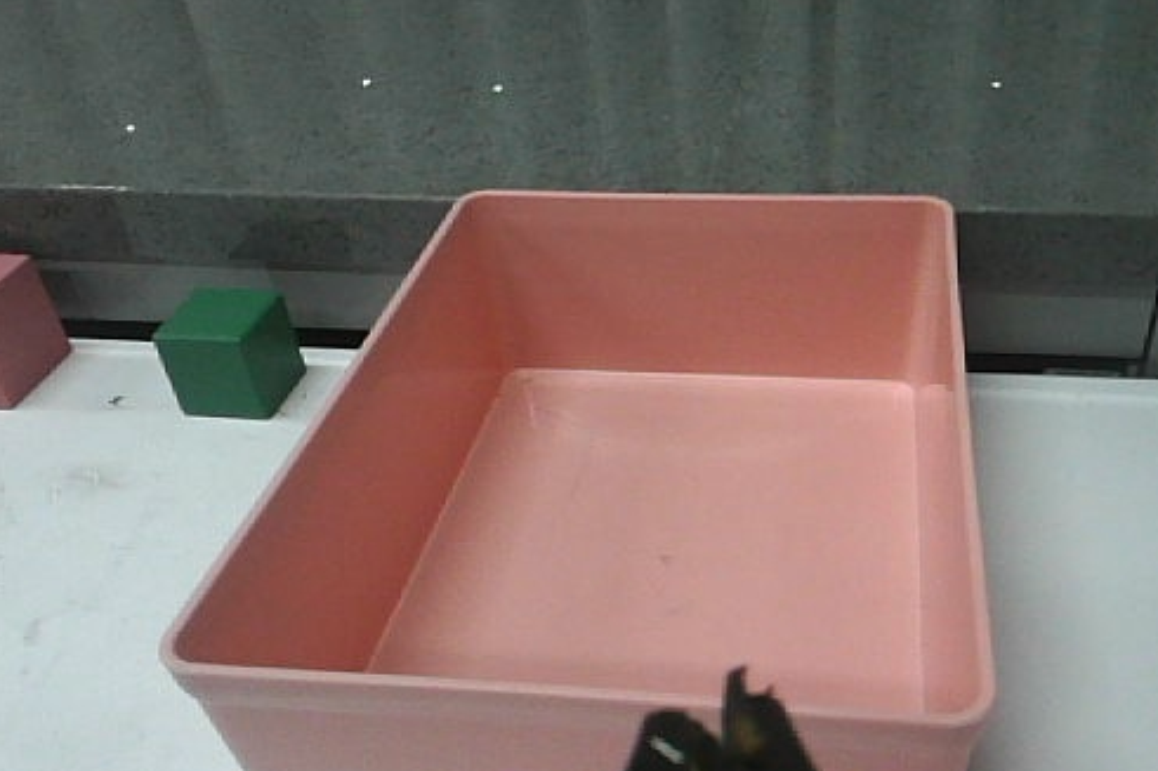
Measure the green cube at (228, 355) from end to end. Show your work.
True size ≈ 6.7 cm
Opposite edges: (228, 288), (228, 416)
Size in the image = 416 - 288 = 128 px
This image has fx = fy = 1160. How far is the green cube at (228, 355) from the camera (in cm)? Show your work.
Depth = focal length * true size / size in the image = 1160 * 6.7 / 128 = 60.7 cm
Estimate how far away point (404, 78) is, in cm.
72.7
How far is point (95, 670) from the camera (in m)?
0.48
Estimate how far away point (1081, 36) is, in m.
0.74
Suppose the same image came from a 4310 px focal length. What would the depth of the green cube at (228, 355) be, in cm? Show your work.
Depth = focal length * true size / size in the image = 4310 * 6.7 / 128 = 225.6 cm
